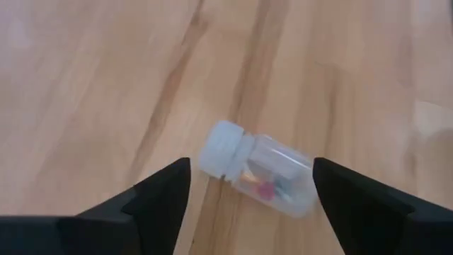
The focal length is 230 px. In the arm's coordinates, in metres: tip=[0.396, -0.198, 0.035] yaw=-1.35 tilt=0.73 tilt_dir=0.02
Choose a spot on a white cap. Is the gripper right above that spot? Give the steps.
White cap: at (222, 147)
Spot straight below the gripper: (237, 179)
Offset right in the image ≈ -0.009 m
Offset up in the image ≈ 0.017 m
Image right, in the arm's axes = (cos(yaw), sin(yaw)) = (cos(-1.35), sin(-1.35)) = (0.219, -0.976)
Image up, in the arm's axes = (-sin(yaw), cos(yaw)) = (0.976, 0.219)
Move = offset right × image right + offset up × image up = -0.009 × (0.219, -0.976) + 0.017 × (0.976, 0.219) = (0.015, 0.013) m
Target = tip + move = (0.396, -0.198) + (0.015, 0.013) = (0.411, -0.185) m
Length of the move = √(0.015² + 0.013²) = 0.01985 m
Lined up (within 0.02 m)? 0.01985 < 0.02, so yes
